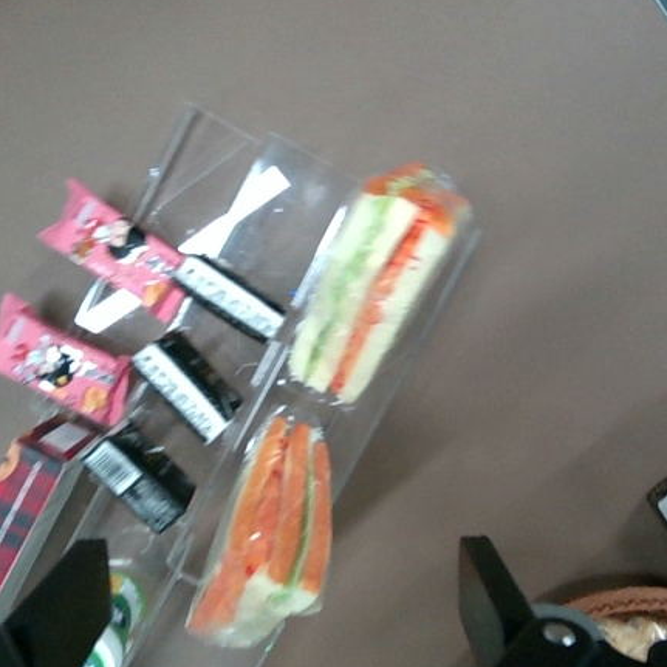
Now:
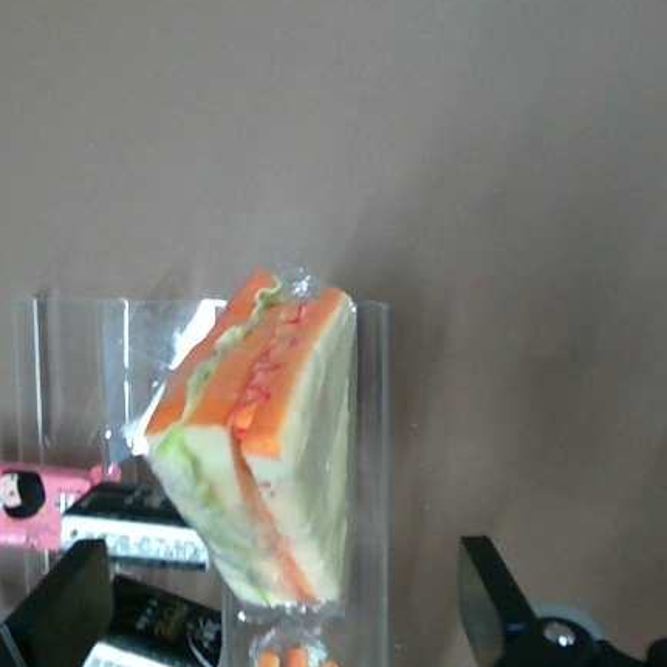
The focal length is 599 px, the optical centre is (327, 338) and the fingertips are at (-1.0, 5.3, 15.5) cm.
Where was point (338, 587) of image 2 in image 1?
[359, 392]
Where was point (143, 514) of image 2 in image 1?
[242, 285]
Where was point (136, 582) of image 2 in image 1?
[189, 342]
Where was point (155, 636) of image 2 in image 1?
[199, 376]
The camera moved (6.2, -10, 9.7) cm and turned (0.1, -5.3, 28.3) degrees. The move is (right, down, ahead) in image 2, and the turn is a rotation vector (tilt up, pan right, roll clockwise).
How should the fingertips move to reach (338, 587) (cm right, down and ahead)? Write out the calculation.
Same point in image 1: (359, 392)
Lens distortion: small
Corrected for the turn = (359, 392) rotated by (-0.1, 5.3, -28.3) degrees = (435, 358)
Disparity in y = 358 − 587 = -229 px
Pixels from centre = 358 − 338 = 20 px
Depth = (focal length × move down − pixels from centre × move ahead) / disparity = (599 × (-10) − 20 × 9.7) / (-229) = (-5990 − 194) / (-229) = -6184 / (-229) = 27.0 cm
Right of the camera = (x − centre x) × depth / focal length = (338 − 327) × 27.0 / 599 = 0.5 cm
Down from the camera = (y − centre y) × depth / focal length = (587 − 338) × 27.0 / 599 = 11.2 cm
From the fingertips = (right, down, depth) − fingertips = (0.5, 11.2, 27.0) − (-1.0, 5.3, 15.5) = (1.5, 5.9, 11.5) cm
Between the fingers? no
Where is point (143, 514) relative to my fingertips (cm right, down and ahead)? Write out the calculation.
Same point in image 1: (242, 285)
Lens distortion: small
Corrected for the turn = (242, 285) rotated by (-0.1, 5.3, -28.3) degrees = (281, 319)
Disparity in y = 319 − 514 = -195 px
Pixels from centre = 319 − 338 = -19 px
Depth = (focal length × move down − pixels from centre × move ahead) / disparity = (599 × (-10) − (-19) × 9.7) / (-195) = (-5990 − (-184.3)) / (-195) = -5805.7 / (-195) = 29.8 cm
Right of the camera = (x − centre x) × depth / focal length = (143 − 327) × 29.8 / 599 = -9.2 cm
Down from the camera = (y − centre y) × depth / focal length = (514 − 338) × 29.8 / 599 = 8.8 cm
From the fingertips = (right, down, depth) − fingertips = (-9.2, 8.8, 29.8) − (-1.0, 5.3, 15.5) = (-8.2, 3.5, 14.3) cm
Between the fingers? no
